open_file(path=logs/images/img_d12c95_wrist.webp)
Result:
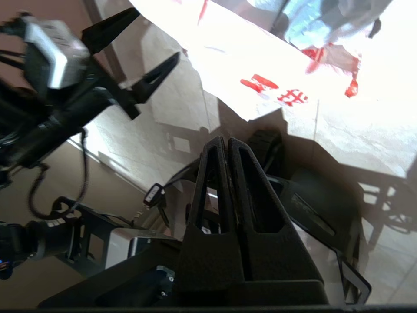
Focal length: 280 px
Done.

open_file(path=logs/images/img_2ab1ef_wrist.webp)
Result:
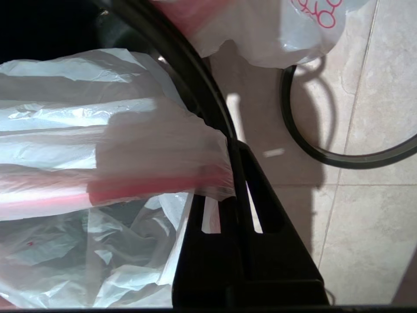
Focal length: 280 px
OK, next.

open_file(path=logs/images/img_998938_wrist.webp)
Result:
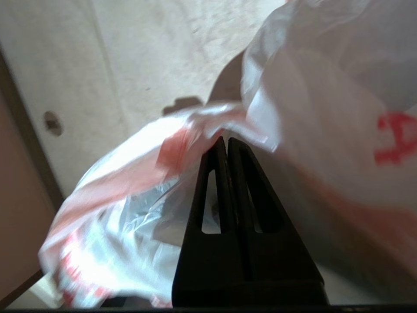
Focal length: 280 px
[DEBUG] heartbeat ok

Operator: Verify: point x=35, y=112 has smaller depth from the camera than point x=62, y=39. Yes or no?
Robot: No.
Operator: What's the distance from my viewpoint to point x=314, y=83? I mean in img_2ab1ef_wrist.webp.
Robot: ~394 mm.
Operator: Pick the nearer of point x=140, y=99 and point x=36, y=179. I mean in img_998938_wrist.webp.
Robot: Point x=140, y=99.
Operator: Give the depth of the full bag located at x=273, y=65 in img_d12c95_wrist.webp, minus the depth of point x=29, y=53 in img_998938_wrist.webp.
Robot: -252 mm.
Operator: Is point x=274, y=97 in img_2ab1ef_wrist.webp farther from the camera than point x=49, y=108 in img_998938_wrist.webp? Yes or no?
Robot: No.
